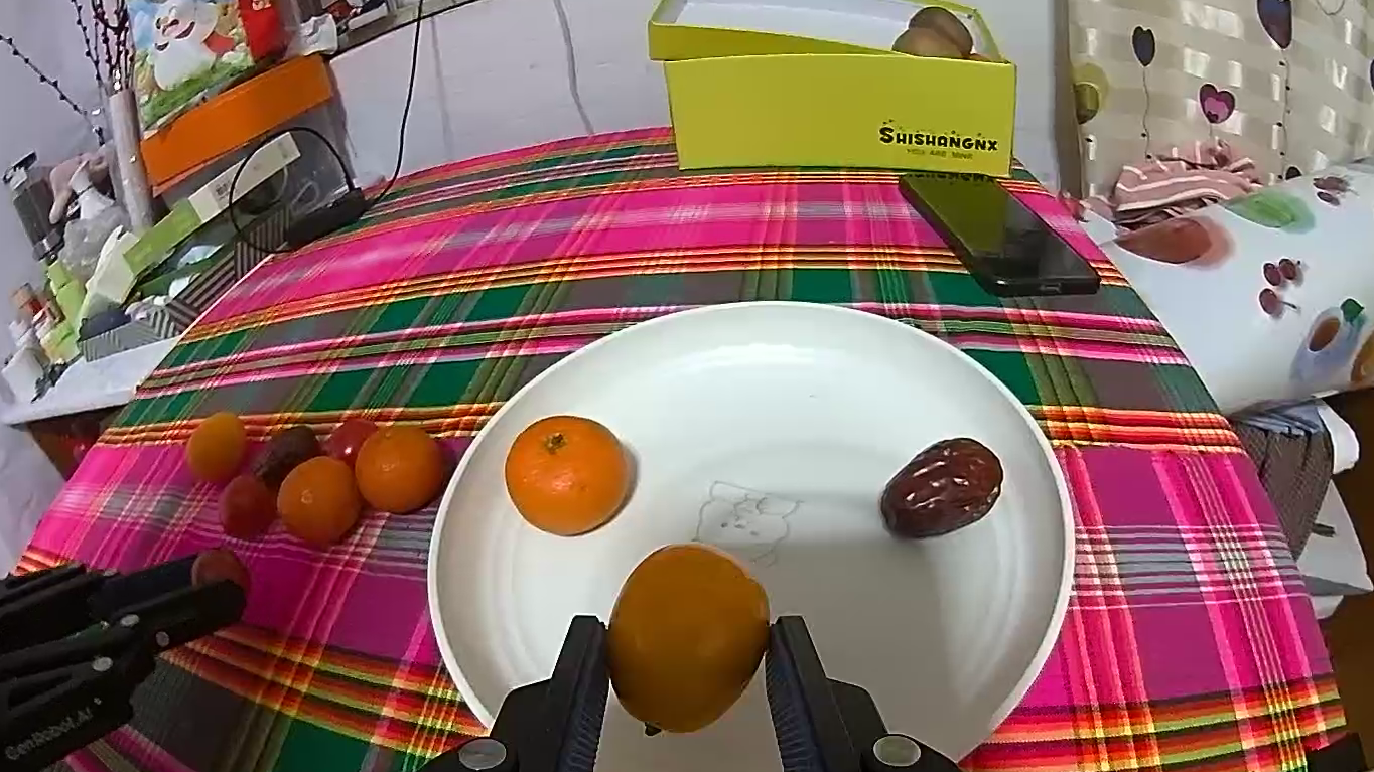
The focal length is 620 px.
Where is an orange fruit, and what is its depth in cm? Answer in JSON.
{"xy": [688, 636], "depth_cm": 11.1}
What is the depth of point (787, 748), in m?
0.10
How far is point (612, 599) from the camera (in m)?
0.18
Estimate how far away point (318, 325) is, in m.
0.38
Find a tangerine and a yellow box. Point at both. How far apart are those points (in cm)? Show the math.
Tangerine: at (567, 475), depth ≈ 18.8 cm
Yellow box: at (837, 106), depth ≈ 39.1 cm
Gap across the image ≈ 31.5 cm
Depth gap = 39.1 − 18.8 = 20.3 cm
Total distance = √(gap across the image² + depth gap²) = √(31.5² + 20.3²) = 37.5 cm
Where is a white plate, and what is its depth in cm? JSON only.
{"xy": [981, 383], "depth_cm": 19.2}
